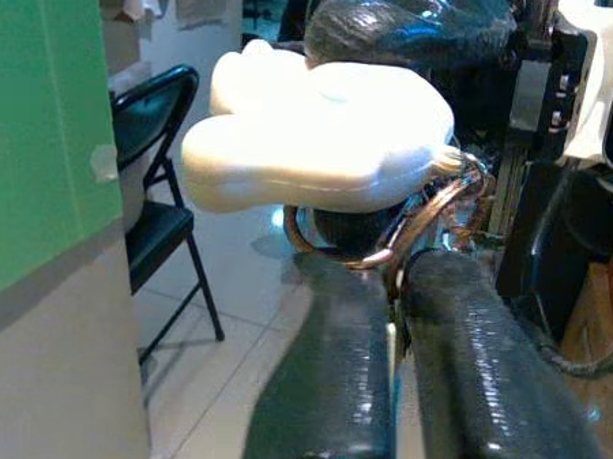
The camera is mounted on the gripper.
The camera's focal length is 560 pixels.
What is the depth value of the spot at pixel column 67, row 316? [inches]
28.0
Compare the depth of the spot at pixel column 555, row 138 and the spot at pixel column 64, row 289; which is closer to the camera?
spot at pixel column 555, row 138
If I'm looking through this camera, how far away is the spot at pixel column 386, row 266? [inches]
3.6
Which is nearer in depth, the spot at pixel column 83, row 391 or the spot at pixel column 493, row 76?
spot at pixel column 493, row 76
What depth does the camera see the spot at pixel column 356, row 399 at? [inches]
2.5
